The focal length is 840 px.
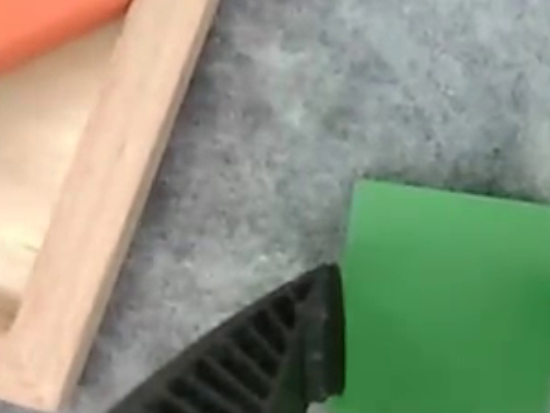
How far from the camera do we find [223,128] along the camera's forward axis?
0.14 metres

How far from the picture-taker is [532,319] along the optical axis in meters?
0.13

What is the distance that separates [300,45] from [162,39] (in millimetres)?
23

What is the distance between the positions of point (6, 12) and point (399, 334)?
7.6 cm

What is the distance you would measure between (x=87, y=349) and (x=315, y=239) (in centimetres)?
3.9

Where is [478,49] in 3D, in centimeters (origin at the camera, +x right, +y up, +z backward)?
(3.4, 2.6, -13.6)

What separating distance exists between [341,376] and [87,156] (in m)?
0.05

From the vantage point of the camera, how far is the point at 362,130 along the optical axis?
0.453ft

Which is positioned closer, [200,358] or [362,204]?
[200,358]

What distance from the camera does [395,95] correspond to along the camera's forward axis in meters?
0.14

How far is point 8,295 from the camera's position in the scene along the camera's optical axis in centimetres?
14.2

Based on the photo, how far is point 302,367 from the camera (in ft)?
0.37

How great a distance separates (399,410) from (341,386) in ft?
0.03

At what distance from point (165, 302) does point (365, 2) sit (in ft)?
0.19

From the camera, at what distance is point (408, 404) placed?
5.10 inches

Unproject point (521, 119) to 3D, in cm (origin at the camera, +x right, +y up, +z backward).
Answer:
(4.1, 1.4, -13.6)

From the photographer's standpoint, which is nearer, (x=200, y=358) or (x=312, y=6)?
(x=200, y=358)

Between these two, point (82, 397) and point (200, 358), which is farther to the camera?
point (82, 397)

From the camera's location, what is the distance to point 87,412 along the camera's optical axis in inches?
5.63

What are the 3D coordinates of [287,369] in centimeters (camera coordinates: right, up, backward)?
(0.2, -2.0, -10.6)

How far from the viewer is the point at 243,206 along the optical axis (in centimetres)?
14.0
